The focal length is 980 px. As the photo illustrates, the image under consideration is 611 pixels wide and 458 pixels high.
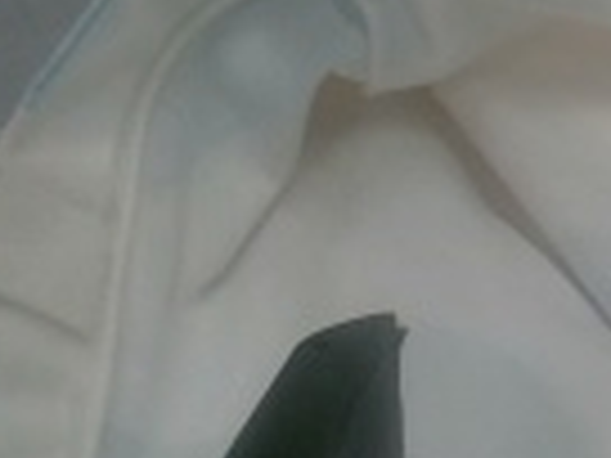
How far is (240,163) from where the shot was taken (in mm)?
248

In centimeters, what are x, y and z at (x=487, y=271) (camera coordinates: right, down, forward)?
(4.2, 1.0, 22.6)

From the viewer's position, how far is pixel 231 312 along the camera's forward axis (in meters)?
0.240

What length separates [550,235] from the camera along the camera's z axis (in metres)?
0.224

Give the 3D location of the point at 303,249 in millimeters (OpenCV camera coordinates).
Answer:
(0, 5, 247)

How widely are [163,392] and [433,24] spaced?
105mm

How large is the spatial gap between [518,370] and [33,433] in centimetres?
10.7

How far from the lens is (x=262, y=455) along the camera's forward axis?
0.078 m

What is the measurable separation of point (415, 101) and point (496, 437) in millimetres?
99

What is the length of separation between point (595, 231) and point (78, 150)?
0.395 ft

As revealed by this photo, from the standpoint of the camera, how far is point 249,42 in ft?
0.791

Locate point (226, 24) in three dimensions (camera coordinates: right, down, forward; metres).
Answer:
(-0.016, -0.046, 0.239)

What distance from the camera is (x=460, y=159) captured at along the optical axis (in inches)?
9.83

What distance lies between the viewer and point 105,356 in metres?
0.233

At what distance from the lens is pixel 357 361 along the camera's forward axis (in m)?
0.093

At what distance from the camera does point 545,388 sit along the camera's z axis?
0.662 ft
